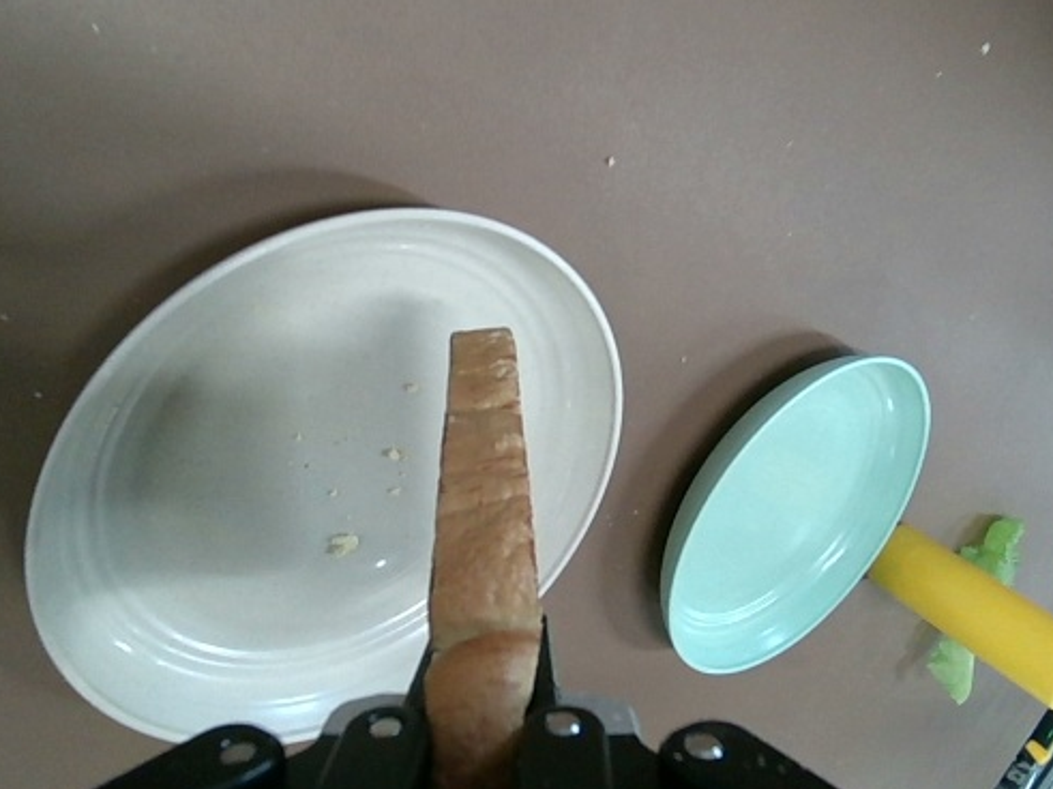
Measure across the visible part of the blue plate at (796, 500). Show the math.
Real size ≈ 19.6 cm
Opposite edges: (685, 659), (896, 358)
Size in pixels = √((896 − 685)² + (659 − 358)²) = 368 px
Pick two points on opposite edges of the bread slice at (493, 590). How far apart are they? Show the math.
Real size ≈ 1.7 cm
Opposite edges: (432, 587), (537, 593)
Size in pixels = √((537 − 432)² + (593 − 587)²) = 105 px
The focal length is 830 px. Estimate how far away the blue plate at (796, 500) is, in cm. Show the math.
Depth = focal length × real size ÷ size in pixels = 830 × 19.6 ÷ 368 = 44.2 cm
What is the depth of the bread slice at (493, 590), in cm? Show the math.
Depth = focal length × real size ÷ size in pixels = 830 × 1.7 ÷ 105 = 13.4 cm
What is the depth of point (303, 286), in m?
0.240
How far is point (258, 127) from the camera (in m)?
0.228
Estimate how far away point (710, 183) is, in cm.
33.8
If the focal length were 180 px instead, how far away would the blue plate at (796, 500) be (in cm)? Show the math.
Depth = focal length × real size ÷ size in pixels = 180 × 19.6 ÷ 368 = 9.6 cm
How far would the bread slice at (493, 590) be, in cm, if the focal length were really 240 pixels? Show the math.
Depth = focal length × real size ÷ size in pixels = 240 × 1.7 ÷ 105 = 3.9 cm
